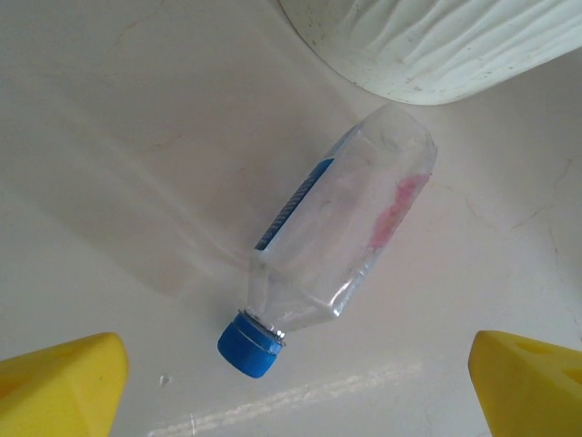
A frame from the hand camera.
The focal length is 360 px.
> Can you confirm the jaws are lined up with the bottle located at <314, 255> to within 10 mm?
no
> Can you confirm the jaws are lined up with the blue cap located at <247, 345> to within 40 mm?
no
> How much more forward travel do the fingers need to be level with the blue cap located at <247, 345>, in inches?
2.5 in from the fingertips.
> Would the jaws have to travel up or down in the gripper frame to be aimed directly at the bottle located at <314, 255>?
To aim directly at the bottle located at <314, 255>, the end effector must shift, in its own frame, down.
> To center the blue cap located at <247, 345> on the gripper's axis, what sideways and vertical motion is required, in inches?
Go 0.9 in to the left and 2.4 in down.
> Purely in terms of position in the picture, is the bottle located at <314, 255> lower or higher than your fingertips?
In the picture, the bottle located at <314, 255> appears higher than the fingertips.
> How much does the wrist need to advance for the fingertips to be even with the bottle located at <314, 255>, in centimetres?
8.7 cm along the approach axis.
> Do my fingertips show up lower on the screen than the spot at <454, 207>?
Yes.
